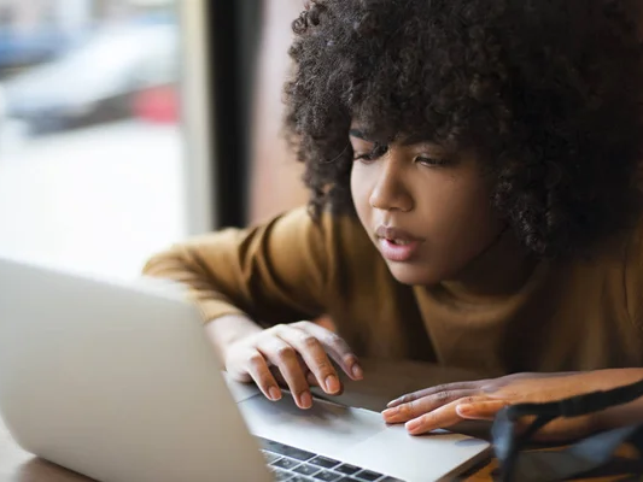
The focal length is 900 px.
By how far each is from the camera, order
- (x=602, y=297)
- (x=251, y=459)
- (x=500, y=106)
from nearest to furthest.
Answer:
(x=251, y=459) < (x=500, y=106) < (x=602, y=297)

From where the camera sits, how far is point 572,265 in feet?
3.47

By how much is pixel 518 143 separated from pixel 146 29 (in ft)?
3.92

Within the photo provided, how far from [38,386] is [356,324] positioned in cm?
54

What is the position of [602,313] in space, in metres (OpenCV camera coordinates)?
(0.33, 0.09, 1.06)

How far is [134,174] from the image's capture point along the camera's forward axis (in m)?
2.34

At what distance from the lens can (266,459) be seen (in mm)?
673

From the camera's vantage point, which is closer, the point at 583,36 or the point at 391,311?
the point at 583,36

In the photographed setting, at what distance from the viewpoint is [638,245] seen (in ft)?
3.32

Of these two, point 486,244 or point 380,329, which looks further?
point 380,329

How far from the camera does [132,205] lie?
2.25 m

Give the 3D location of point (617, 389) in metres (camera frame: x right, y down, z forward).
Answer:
(0.28, 0.14, 0.86)

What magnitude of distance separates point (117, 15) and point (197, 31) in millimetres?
242

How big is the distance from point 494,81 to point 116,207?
5.03ft

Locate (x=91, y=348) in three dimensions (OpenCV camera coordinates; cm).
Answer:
(-17, 8, 67)

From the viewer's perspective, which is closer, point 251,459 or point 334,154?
point 251,459

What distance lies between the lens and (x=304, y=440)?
805mm

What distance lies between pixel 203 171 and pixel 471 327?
2.97 feet

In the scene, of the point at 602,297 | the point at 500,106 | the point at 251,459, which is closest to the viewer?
the point at 251,459

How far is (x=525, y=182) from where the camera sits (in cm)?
94

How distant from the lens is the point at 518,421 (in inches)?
30.2

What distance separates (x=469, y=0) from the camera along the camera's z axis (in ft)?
2.89

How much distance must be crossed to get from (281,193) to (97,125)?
599mm
